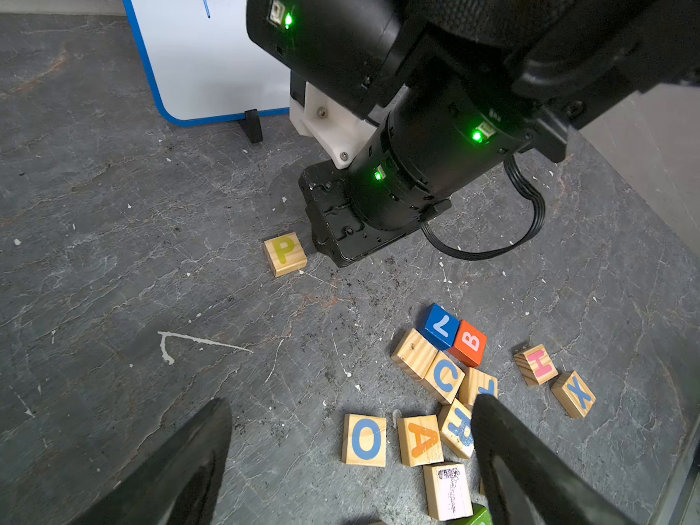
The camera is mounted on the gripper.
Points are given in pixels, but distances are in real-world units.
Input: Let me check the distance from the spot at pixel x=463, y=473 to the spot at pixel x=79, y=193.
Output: 37.5 centimetres.
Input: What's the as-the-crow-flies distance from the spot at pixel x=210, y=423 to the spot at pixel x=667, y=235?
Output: 71.9 centimetres.
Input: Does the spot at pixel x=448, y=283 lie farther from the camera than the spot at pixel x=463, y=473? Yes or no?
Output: Yes.
